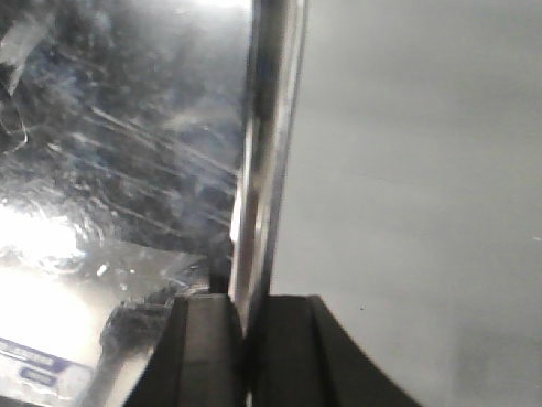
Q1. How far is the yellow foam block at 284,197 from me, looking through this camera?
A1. There isn't a yellow foam block in this view.

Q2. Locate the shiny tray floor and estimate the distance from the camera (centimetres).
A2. 90,105, 15.0 centimetres

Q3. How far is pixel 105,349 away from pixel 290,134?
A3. Looks like 23.8 centimetres.

